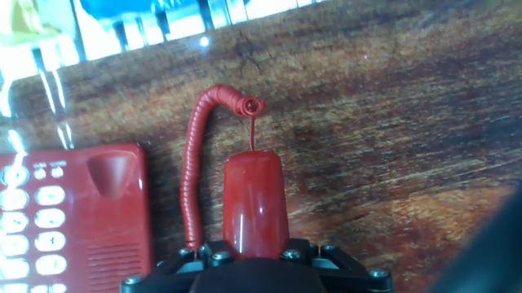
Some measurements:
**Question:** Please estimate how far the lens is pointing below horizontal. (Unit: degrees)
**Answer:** Roughly 87 deg

